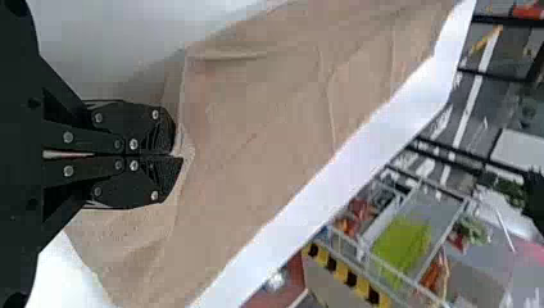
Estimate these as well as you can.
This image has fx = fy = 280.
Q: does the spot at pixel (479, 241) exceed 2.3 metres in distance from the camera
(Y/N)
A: N.
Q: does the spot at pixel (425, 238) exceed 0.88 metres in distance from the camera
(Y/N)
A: Y.
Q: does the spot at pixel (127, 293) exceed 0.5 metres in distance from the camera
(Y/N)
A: N.
